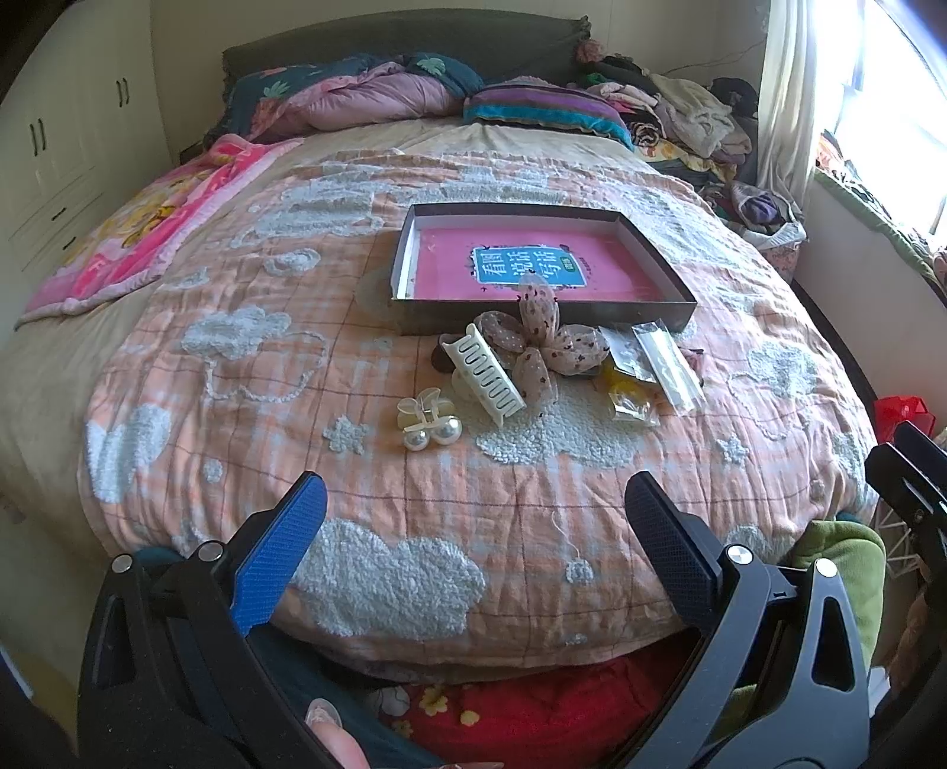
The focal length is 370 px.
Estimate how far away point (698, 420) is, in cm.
27.9
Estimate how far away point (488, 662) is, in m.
0.22
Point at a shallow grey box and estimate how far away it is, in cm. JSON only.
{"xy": [422, 316], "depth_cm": 31.2}
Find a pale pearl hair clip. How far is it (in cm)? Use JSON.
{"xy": [422, 423], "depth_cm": 25.0}
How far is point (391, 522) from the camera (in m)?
0.23
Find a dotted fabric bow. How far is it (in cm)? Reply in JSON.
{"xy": [534, 348], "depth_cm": 28.1}
